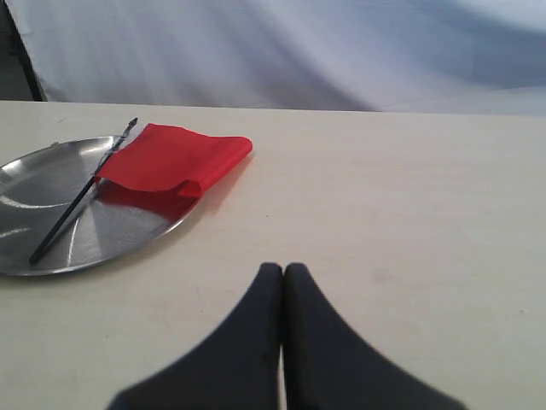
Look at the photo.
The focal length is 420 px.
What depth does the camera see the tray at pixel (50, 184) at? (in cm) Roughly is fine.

50

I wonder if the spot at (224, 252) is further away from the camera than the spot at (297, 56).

No.

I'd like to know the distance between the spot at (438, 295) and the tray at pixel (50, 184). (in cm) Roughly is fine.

43

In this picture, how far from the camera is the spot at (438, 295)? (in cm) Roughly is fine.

35

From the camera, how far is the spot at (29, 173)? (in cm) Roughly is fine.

51

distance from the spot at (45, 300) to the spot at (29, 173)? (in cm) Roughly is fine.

22

